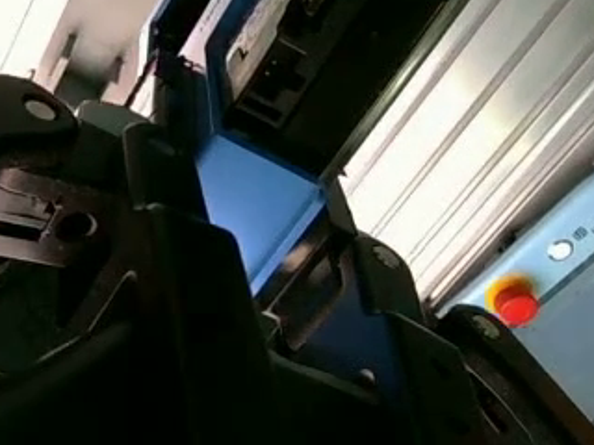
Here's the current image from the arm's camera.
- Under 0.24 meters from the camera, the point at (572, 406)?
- yep
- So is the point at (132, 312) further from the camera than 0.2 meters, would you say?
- nope
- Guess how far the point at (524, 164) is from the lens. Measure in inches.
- approximately 22.1 inches
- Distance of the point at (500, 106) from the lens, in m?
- approximately 0.533 meters
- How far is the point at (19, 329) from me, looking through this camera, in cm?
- approximately 154.8 centimeters
